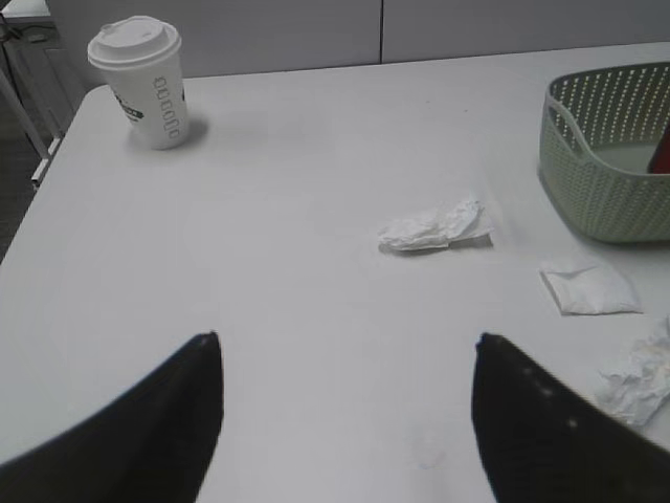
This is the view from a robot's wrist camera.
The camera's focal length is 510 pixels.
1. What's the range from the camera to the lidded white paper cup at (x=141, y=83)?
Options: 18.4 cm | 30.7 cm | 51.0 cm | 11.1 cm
51.0 cm
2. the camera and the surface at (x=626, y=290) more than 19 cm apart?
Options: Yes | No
Yes
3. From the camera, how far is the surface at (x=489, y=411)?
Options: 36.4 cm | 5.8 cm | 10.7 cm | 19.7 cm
10.7 cm
